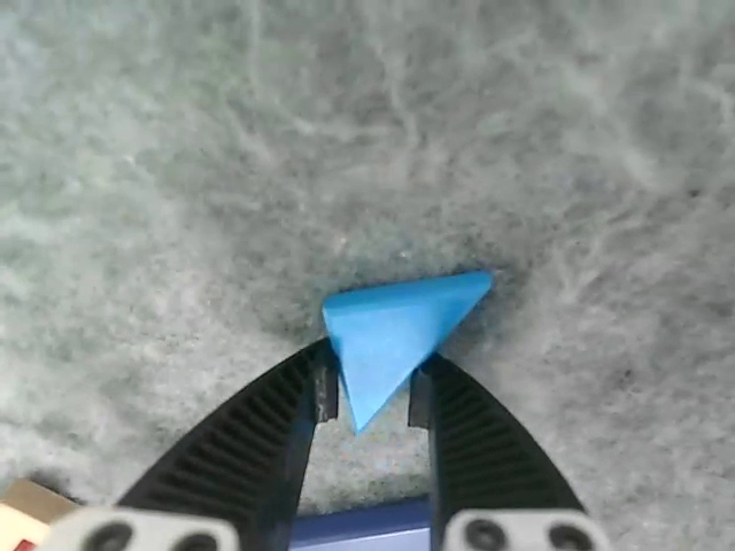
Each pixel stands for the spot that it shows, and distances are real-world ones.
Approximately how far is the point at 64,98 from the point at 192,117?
0.023 metres

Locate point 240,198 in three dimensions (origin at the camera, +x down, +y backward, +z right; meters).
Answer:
(-0.014, -0.100, -0.023)

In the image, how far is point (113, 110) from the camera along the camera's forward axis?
0.094 meters

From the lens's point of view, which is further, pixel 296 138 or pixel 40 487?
pixel 40 487

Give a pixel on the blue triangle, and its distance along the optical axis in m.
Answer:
[396, 334], 0.104 m

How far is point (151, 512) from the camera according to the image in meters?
0.076

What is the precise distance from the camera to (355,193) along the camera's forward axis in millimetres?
98

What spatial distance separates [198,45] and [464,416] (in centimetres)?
8.1

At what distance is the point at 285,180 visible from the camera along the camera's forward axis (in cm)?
9.8

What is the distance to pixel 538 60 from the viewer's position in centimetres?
8.6

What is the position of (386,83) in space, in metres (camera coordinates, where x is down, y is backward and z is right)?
(-0.032, -0.089, 0.004)

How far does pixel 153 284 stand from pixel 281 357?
3.2 centimetres

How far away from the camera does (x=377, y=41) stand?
0.087 metres

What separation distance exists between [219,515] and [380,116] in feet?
0.227

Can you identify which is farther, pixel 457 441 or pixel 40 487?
pixel 40 487

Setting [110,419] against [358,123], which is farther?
[110,419]

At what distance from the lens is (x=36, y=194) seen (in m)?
0.102

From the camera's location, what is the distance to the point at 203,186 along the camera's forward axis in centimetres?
9.9
